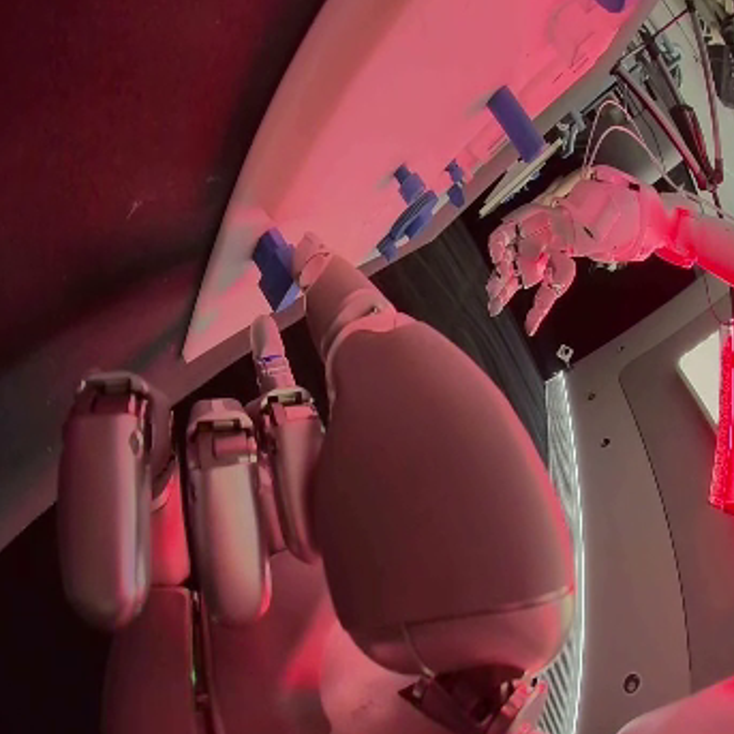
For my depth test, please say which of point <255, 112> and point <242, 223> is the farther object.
point <242, 223>

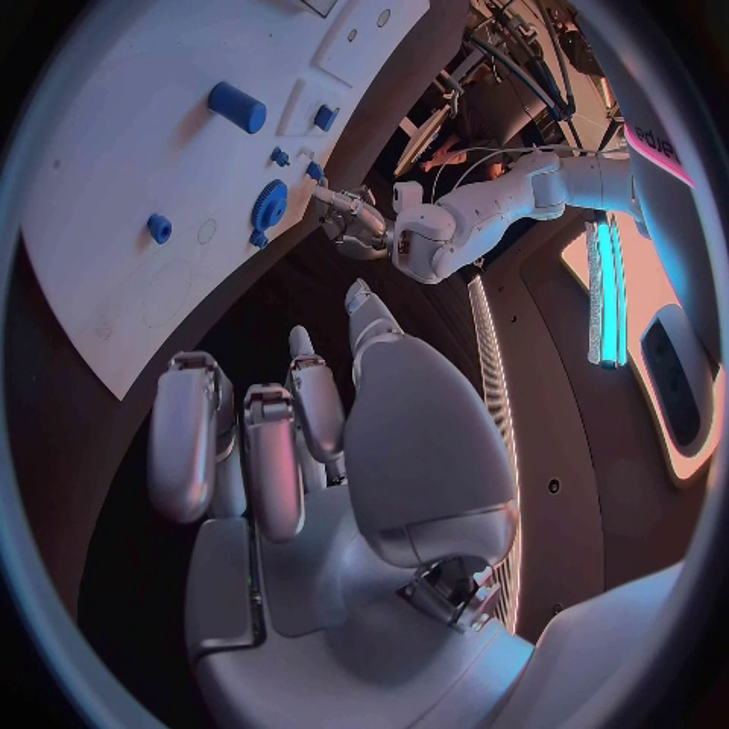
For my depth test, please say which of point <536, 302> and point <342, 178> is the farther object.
point <536, 302>

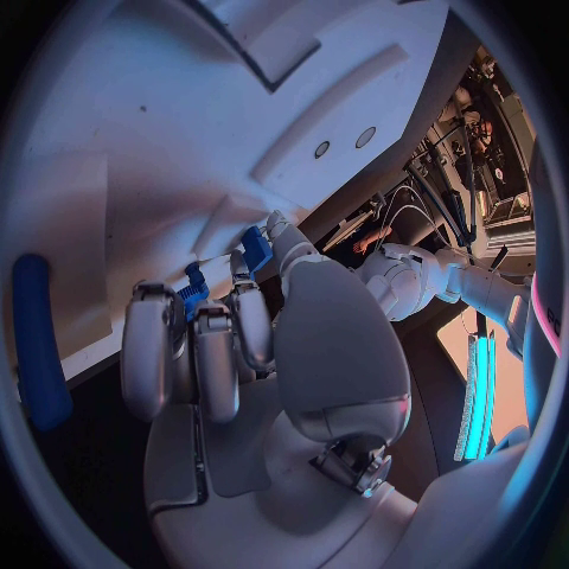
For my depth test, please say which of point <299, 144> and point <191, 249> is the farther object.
point <191, 249>

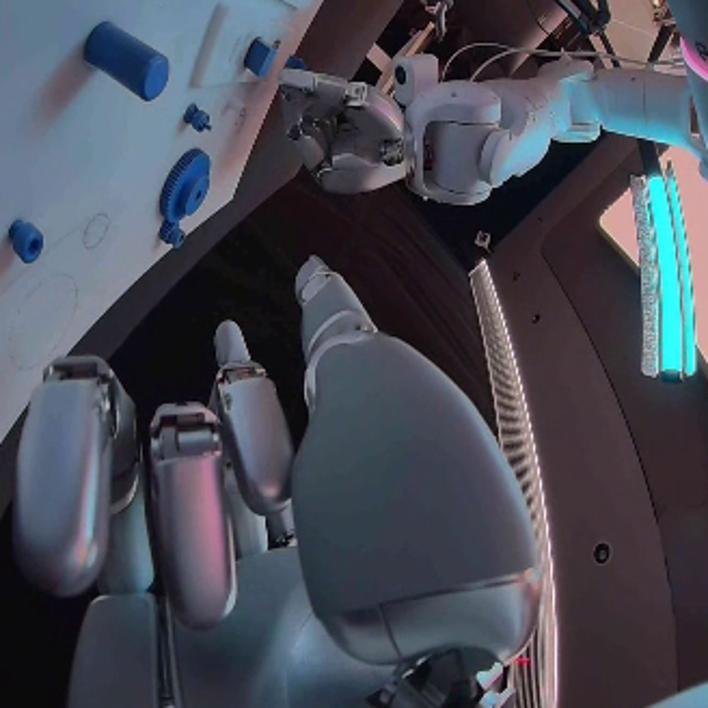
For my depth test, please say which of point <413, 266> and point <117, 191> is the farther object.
point <413, 266>

